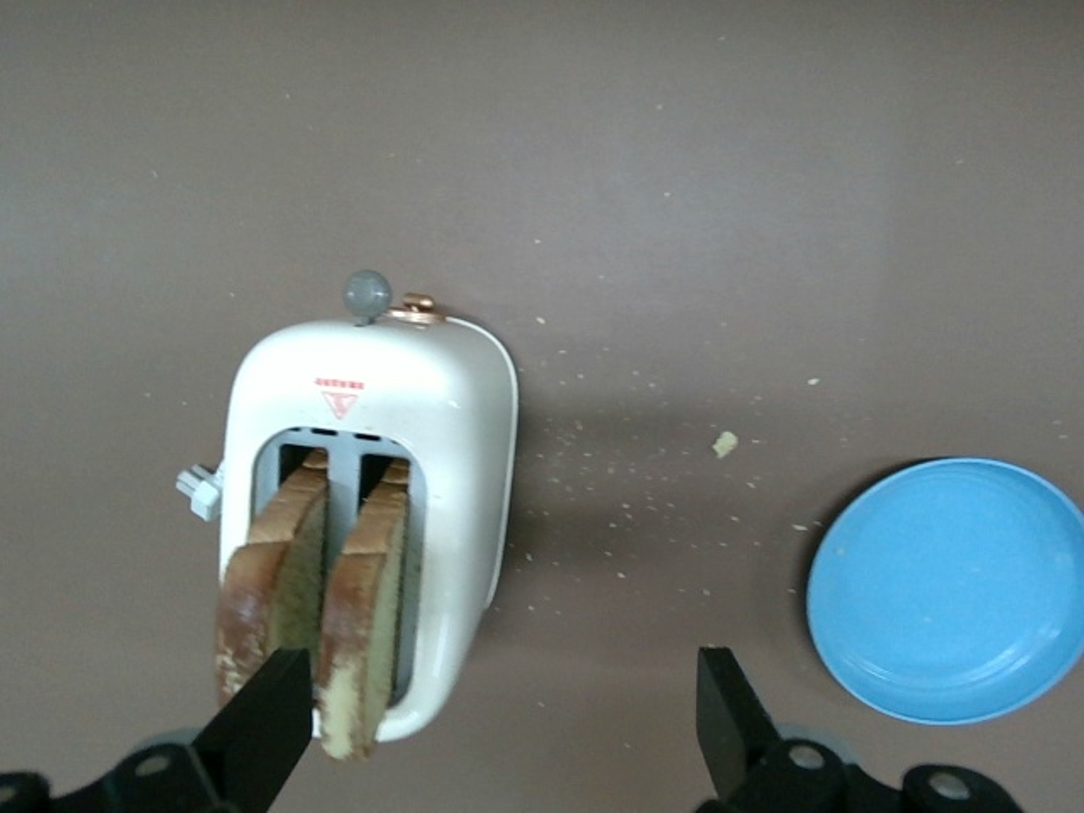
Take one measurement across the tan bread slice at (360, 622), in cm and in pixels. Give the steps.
Real size ≈ 11.6 cm
Edge pixels: (348, 758), (373, 490)
Size in the image = √((373 - 348)² + (758 - 490)²) = 269 px
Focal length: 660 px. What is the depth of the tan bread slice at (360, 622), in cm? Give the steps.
Distance from the camera = focal length × real size / size in the image = 660 × 11.6 / 269 = 28.5 cm
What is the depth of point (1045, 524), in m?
0.455
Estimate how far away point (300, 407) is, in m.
0.315
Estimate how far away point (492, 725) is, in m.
0.519
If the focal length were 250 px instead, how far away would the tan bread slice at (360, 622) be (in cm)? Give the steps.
Distance from the camera = focal length × real size / size in the image = 250 × 11.6 / 269 = 10.8 cm
